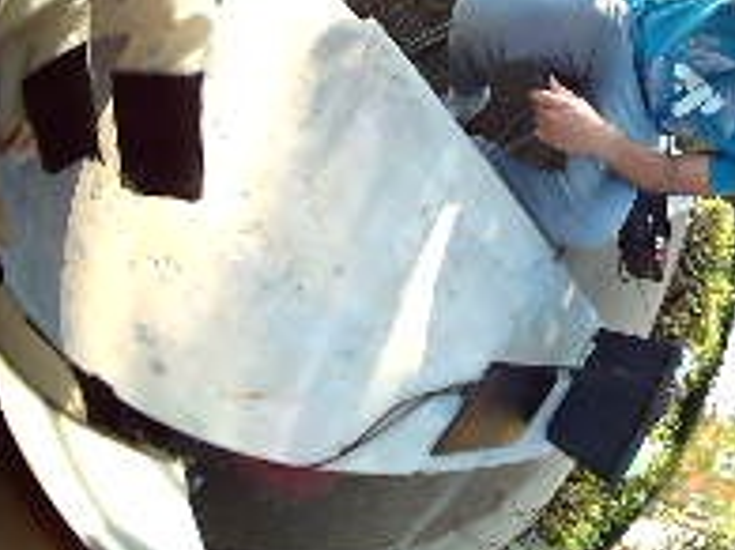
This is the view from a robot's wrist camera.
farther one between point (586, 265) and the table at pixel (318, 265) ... point (586, 265)
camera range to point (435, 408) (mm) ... 535
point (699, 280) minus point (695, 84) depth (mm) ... 2017
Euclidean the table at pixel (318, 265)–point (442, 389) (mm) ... 323
